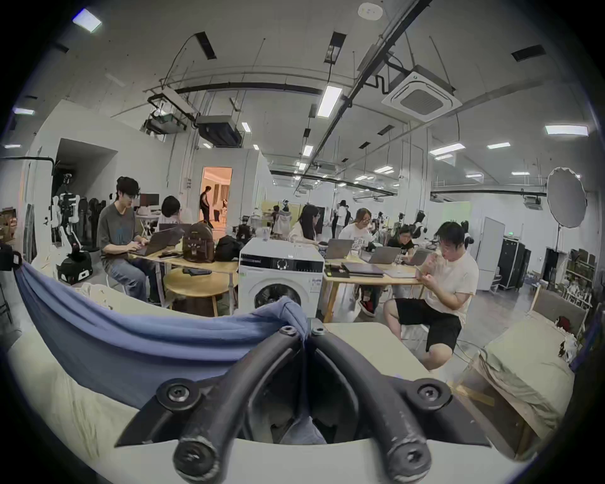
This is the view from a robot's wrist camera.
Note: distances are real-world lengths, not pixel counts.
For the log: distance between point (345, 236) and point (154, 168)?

Around 5658 millimeters, point to point.

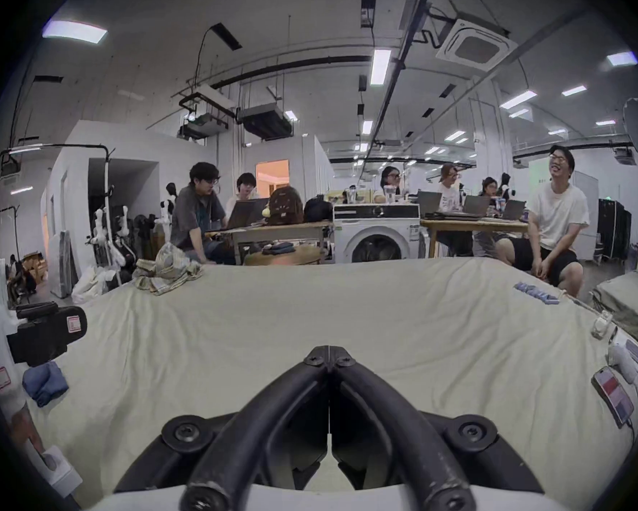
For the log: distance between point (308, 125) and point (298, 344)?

Around 7750 millimeters, point to point.

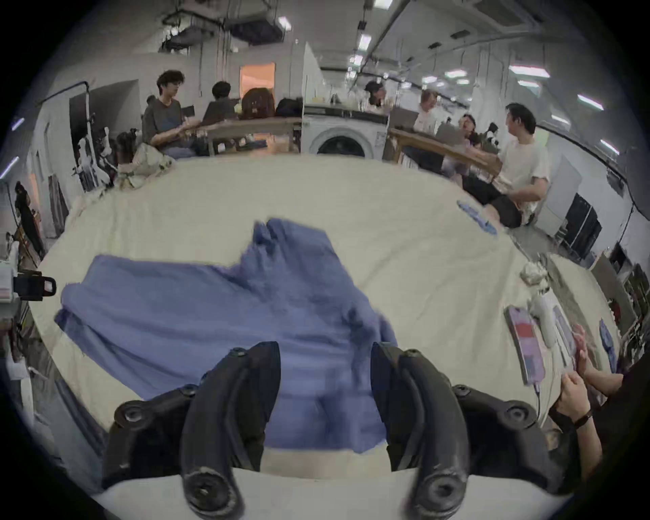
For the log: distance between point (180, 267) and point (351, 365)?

Around 301 millimeters, point to point.

